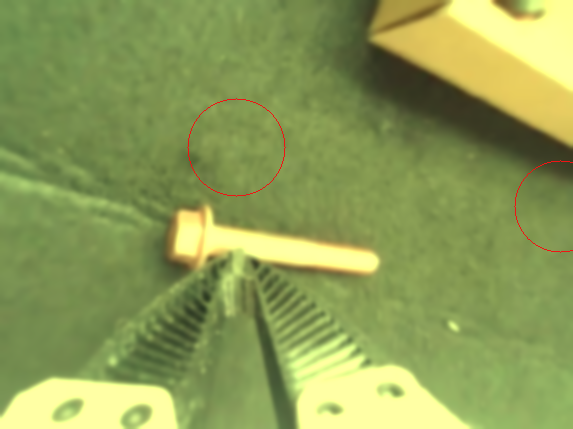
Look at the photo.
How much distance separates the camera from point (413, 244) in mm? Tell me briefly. Approximately 151 millimetres.
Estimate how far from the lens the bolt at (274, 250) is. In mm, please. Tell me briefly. Somewhere near 129 millimetres.
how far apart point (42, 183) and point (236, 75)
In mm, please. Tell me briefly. Somewhere around 62 millimetres.
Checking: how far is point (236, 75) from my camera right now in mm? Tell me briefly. Looks like 122 millimetres.
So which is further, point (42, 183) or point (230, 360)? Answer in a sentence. Point (230, 360) lies farther out.
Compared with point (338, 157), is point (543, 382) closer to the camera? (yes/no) No.
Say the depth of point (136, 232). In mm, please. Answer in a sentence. I'd estimate 120 millimetres.
